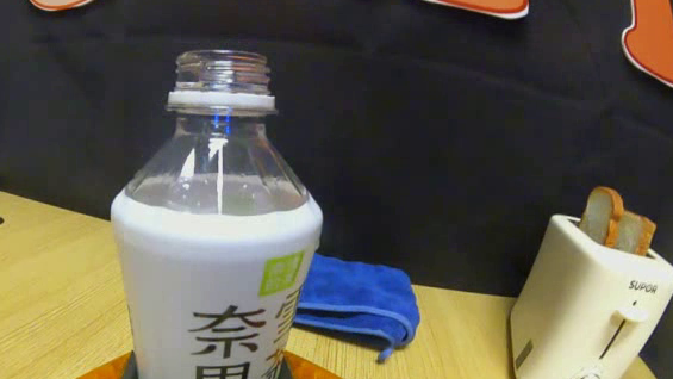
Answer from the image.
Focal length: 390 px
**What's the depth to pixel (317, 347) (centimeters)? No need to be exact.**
34 cm

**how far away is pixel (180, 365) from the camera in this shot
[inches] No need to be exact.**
3 in

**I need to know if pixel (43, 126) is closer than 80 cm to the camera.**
yep

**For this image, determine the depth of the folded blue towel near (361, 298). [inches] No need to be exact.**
15 in

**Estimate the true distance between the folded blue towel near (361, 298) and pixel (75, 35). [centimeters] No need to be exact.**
57 cm

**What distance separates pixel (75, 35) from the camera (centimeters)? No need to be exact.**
44 cm

